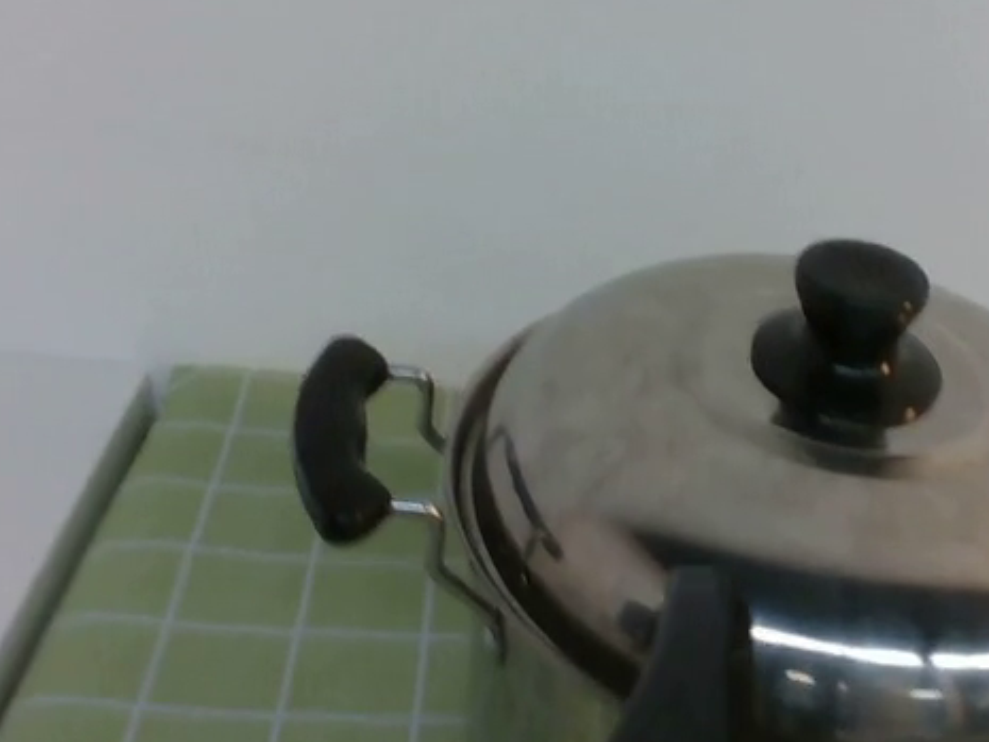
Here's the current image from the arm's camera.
If you faced the camera, which of your ears, right or left, would be nearer to the lid? left
Ranking the objects by how close they appear to the image's bottom edge, closest first, does the black knob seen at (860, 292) rank above the lid? no
